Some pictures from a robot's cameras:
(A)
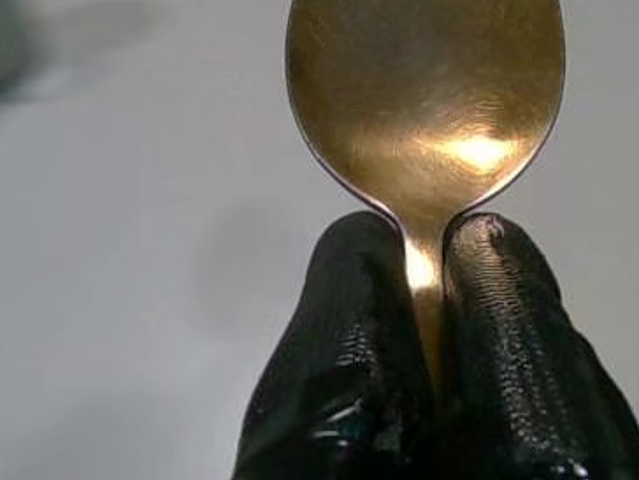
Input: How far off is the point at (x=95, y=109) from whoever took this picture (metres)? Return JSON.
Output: {"estimate_m": 0.367}
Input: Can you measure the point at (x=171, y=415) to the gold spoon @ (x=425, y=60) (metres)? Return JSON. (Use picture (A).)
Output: {"estimate_m": 0.150}
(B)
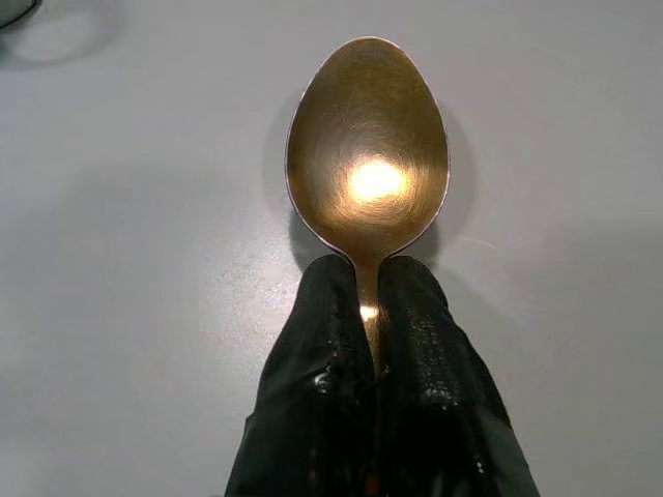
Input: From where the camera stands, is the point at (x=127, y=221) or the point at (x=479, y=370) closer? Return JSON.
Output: {"estimate": "point at (x=479, y=370)"}
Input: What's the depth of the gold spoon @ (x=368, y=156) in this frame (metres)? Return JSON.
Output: {"estimate_m": 0.111}
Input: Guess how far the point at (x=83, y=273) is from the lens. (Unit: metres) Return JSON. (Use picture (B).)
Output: {"estimate_m": 0.124}
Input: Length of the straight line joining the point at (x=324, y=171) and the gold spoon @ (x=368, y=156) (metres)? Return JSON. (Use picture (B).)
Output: {"estimate_m": 0.012}
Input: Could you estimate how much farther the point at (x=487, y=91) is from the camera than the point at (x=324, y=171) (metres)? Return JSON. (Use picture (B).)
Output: {"estimate_m": 0.035}
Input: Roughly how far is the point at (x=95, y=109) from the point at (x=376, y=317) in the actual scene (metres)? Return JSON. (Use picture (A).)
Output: {"estimate_m": 0.327}
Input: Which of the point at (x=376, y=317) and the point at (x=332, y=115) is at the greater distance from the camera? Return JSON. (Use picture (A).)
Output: {"estimate": "point at (x=332, y=115)"}
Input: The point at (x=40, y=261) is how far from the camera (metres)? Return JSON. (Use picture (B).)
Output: {"estimate_m": 0.125}
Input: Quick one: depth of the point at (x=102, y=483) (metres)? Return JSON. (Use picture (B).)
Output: {"estimate_m": 0.101}
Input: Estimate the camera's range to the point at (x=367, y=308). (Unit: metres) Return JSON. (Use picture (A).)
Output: {"estimate_m": 0.073}
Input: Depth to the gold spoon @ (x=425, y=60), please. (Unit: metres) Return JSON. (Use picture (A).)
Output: {"estimate_m": 0.111}
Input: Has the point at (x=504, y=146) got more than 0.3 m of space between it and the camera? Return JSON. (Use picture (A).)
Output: {"estimate": false}
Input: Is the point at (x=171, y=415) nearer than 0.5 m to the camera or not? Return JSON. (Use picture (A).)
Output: {"estimate": true}
